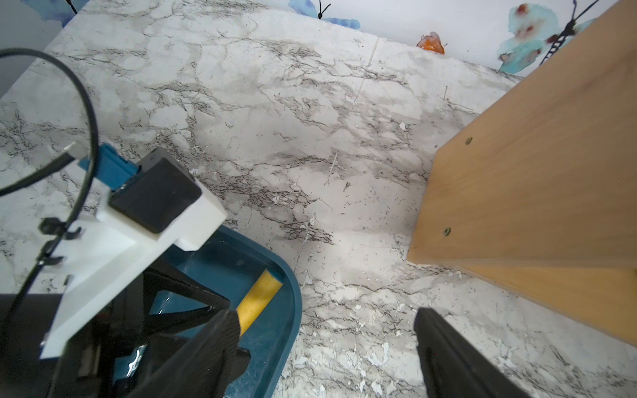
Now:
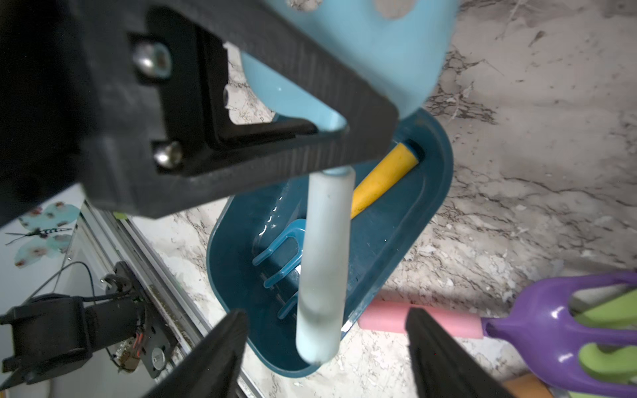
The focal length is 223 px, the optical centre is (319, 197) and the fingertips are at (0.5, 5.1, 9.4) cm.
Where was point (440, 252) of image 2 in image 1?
[311, 360]
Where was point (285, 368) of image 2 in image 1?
out of view
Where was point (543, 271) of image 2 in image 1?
[379, 355]
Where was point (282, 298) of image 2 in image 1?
out of view
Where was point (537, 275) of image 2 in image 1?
[376, 359]
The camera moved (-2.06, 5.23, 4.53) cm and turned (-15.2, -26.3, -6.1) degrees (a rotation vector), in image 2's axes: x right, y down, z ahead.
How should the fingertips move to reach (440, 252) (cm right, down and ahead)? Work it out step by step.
In image 1: (311, 360)
Lens distortion: small
Without the rotation = (311, 360) rotated by (15.2, 26.3, 6.1) degrees = (399, 293)
Parallax in x = 399 - 440 = -41 px
Pixels from centre = 399 - 319 = 80 px
Depth = (focal length * move right - pixels from centre * move ahead) / parallax = (223 * (-2.06) - 80 * 4.53) / (-41) = (-459.38 - 362.4) / (-41) = -821.78 / (-41) = 20.0 cm
Right of the camera ≈ 10.8 cm
Down from the camera ≈ 4.6 cm
Offset = (right, down, depth) - fingertips = (10.8, 4.6, 20.0) - (0.5, 5.1, 9.4) = (10.3, -0.5, 10.6) cm
Between the fingers? no
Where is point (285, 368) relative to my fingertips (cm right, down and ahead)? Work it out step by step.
In image 1: out of view, so can't triangulate
Depth by eye ≈ 19.2 cm
Right of the camera ≈ -3.0 cm
Down from the camera ≈ 13.8 cm
Offset = (right, down, depth) - fingertips = (-3.0, 13.8, 19.2) - (0.5, 5.1, 9.4) = (-3.5, 8.7, 9.8) cm
Between the fingers? no
